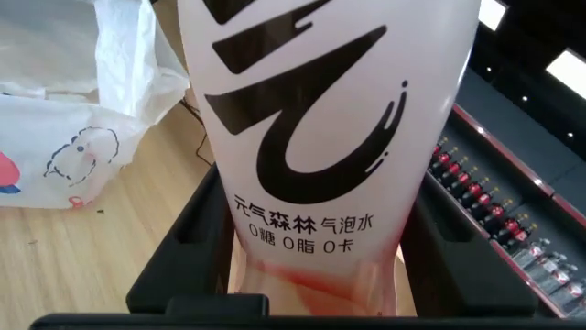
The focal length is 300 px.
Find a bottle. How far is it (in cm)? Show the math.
Position in the image: (558, 278)
Opposite edges: (542, 290), (574, 265)
Apparent size = sqrt((574 - 542)^2 + (290 - 265)^2) = 41 px
Physical size: about 20.8 cm
Depth = focal length * physical size / apparent size = 300 * 20.8 / 41 = 152.2 cm
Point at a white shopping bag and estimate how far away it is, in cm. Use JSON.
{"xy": [94, 82], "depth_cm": 31.6}
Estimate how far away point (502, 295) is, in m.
0.065
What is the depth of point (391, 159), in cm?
6.7
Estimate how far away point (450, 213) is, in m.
0.087
